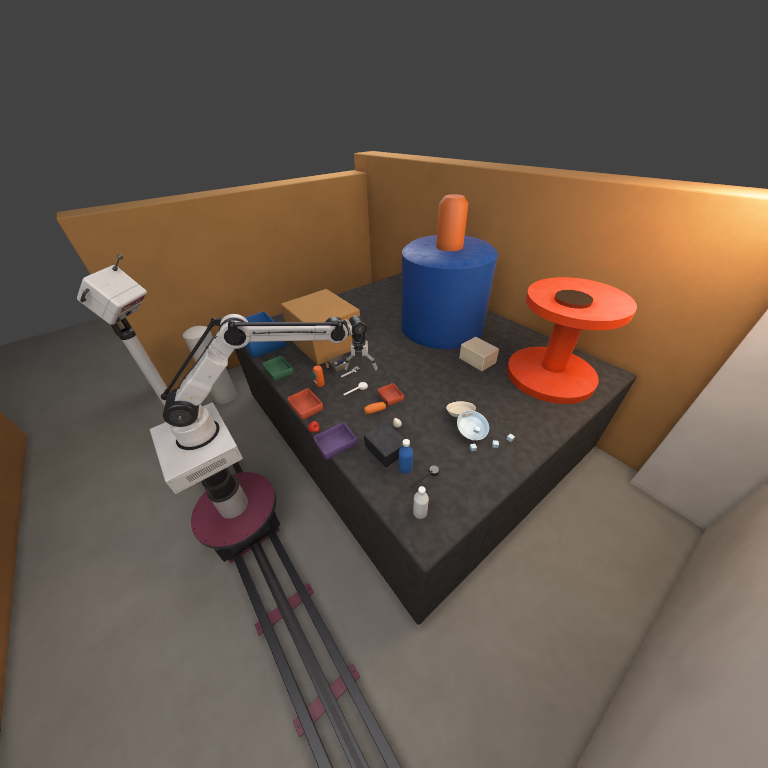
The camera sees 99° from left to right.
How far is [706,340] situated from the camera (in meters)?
1.730

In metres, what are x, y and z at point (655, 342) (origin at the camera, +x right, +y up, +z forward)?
(1.589, 0.243, 1.916)

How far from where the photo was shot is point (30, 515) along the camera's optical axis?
221.5 cm

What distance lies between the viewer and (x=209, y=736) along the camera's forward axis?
4.604 feet

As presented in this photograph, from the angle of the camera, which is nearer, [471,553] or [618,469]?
[471,553]

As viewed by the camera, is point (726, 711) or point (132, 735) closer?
point (726, 711)

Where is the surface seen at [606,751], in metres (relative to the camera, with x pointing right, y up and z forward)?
(0.802, -1.324, 1.179)

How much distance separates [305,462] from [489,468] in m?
1.289

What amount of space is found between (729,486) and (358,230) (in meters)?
3.561

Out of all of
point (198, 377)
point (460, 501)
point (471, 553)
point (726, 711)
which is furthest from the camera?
point (471, 553)

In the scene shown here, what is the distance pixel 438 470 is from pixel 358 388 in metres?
0.756

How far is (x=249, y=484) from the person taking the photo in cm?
205.0

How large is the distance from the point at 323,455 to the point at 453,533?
2.324 ft

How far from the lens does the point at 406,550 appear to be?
1.299 m

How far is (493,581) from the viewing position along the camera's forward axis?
5.994 ft

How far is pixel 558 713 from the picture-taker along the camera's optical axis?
1426 millimetres

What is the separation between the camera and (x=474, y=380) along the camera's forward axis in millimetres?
2076

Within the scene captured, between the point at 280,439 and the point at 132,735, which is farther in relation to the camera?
the point at 280,439

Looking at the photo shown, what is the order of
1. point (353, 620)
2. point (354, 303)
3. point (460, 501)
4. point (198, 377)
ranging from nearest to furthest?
point (198, 377)
point (460, 501)
point (353, 620)
point (354, 303)

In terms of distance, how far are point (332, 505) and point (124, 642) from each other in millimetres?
1211

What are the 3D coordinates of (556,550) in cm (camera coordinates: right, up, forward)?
(102.4, -98.8, 194.3)

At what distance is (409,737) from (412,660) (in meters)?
0.254

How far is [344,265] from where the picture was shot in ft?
11.948
